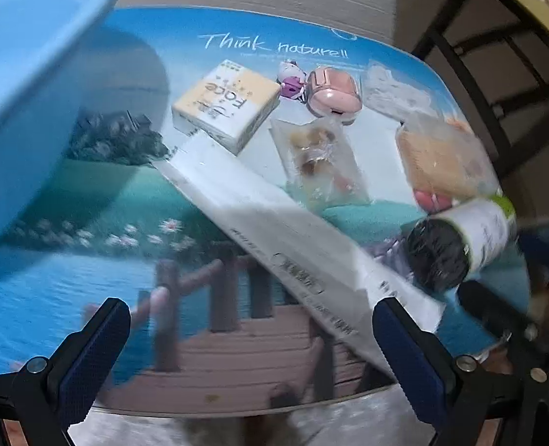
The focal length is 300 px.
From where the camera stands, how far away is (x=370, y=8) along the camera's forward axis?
58.6cm

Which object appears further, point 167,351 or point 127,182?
point 127,182

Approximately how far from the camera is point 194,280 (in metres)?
0.145

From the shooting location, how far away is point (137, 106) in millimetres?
179

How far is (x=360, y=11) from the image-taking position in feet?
1.969

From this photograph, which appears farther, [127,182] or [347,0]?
[347,0]

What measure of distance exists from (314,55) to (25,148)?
26.6 centimetres

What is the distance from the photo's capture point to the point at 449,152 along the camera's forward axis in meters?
0.249

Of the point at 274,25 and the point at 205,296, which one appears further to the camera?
the point at 274,25

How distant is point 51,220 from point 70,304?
0.049 meters

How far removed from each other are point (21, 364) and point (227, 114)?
0.182 m

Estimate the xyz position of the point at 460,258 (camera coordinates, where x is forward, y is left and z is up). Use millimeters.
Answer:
(157, -114, -22)

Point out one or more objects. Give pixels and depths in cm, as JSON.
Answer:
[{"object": "long white packet", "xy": [276, 245], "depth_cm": 15.9}, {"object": "scenic table", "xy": [8, 304], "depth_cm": 10.6}]

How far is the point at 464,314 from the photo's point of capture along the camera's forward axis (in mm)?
189

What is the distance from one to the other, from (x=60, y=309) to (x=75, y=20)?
0.427 feet

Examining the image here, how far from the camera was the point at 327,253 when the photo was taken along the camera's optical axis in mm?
162

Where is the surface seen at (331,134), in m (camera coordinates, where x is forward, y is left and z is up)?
(0.220, -0.044, 0.067)

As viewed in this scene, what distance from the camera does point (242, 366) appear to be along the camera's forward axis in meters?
0.134
